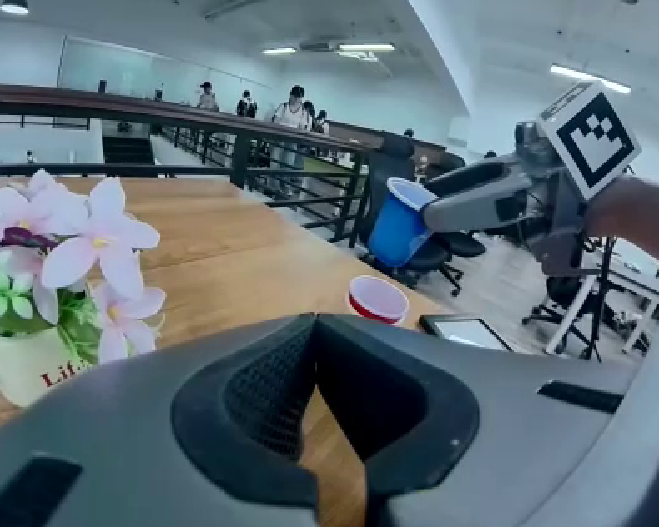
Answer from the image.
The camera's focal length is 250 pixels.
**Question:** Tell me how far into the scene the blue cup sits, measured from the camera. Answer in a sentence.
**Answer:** Along the camera's viewing axis, the blue cup is 233 mm out.

